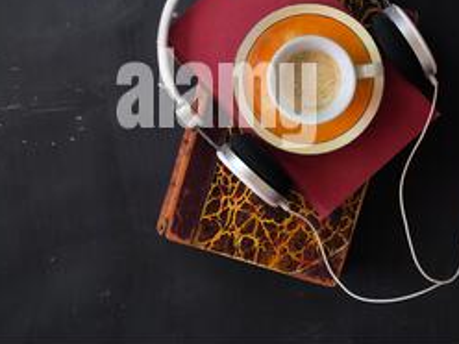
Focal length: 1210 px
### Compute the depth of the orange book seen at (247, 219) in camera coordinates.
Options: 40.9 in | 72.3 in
40.9 in

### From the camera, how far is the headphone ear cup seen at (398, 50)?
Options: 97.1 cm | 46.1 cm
97.1 cm

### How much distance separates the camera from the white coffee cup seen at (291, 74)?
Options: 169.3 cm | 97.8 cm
97.8 cm

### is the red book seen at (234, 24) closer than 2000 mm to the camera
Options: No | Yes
Yes

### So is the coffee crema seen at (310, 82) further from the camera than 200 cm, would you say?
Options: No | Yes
No

